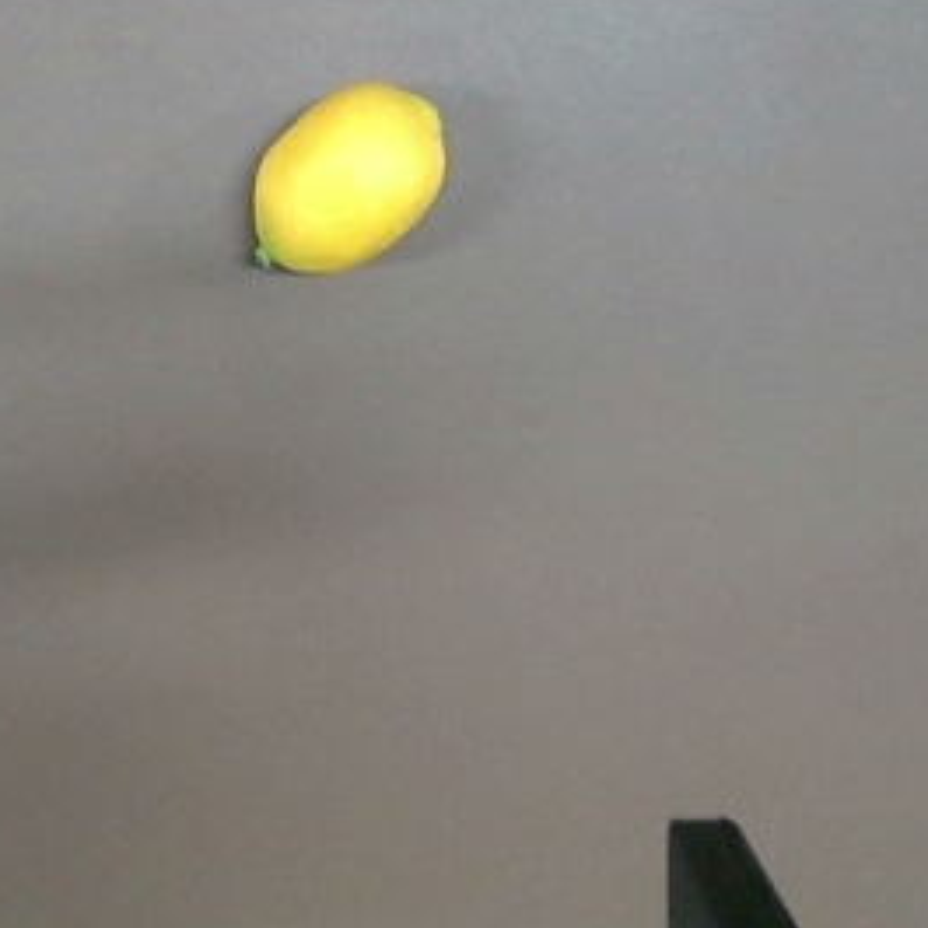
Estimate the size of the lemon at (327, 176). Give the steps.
True size ~ 7.5 cm
Edge pixels: (257, 176), (442, 176)
Size in pixels = 442 - 257 = 185 px
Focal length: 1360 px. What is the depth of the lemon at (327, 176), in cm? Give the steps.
Distance from the camera = focal length * true size / size in pixels = 1360 * 7.5 / 185 = 55.1 cm
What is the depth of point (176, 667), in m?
0.62
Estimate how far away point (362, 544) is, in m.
0.61
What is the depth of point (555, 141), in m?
0.58
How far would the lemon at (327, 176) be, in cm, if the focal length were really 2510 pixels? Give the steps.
Distance from the camera = focal length * true size / size in pixels = 2510 * 7.5 / 185 = 101.8 cm
